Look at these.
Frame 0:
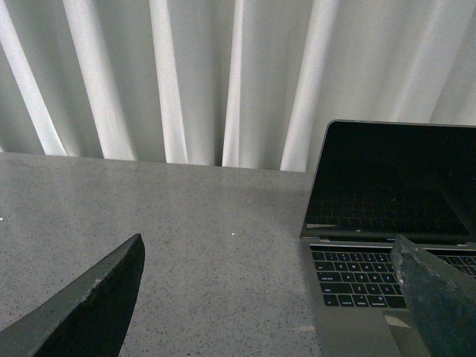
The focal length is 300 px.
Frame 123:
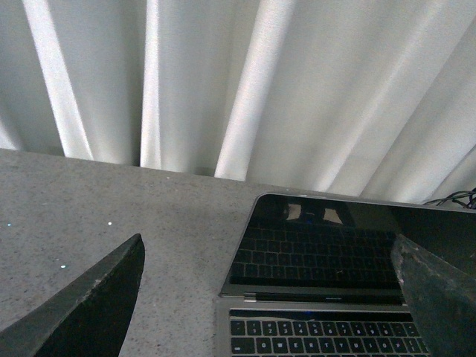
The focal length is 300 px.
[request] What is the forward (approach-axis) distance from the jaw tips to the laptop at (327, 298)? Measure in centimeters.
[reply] 18.3cm ahead.
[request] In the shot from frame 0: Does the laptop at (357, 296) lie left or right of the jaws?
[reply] I'd say right.
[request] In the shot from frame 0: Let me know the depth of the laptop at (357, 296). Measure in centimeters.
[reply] About 37.9cm from the camera.
